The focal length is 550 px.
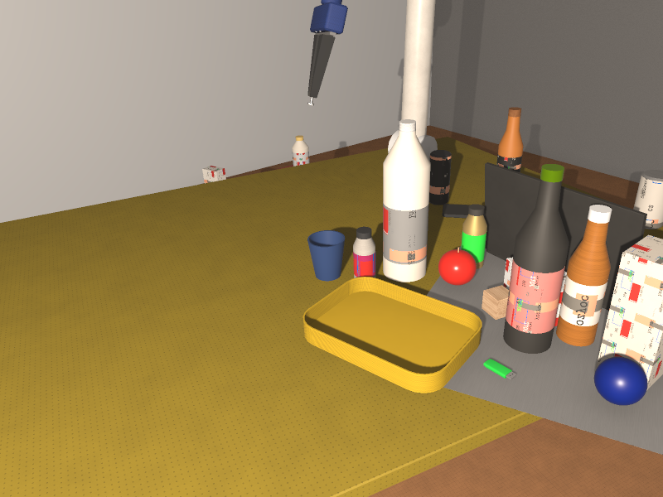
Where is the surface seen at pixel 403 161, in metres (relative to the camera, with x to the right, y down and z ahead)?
(0.129, -0.157, 0.986)

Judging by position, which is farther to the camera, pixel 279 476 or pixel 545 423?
pixel 545 423

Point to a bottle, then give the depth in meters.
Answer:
(475, 234), 1.087 meters

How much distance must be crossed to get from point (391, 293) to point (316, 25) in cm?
56.1

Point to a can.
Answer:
(439,176)

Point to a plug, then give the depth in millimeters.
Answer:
(499, 369), 841 millimeters

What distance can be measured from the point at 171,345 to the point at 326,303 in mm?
280

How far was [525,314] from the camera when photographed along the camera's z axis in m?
0.852

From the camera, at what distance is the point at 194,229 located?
1.357 meters

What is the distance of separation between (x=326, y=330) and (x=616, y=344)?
1.486ft

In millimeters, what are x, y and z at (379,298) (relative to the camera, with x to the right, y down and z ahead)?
(92, 95, 1037)

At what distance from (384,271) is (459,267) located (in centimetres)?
16.0

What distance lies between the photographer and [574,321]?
0.875 m

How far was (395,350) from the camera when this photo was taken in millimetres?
897

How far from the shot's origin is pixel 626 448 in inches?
63.60

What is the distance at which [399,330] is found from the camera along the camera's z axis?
94.5 centimetres

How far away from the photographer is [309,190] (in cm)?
154.9

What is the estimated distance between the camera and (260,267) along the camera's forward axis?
1.169 metres

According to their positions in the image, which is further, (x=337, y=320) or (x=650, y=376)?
(x=337, y=320)

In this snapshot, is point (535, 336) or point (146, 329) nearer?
point (535, 336)
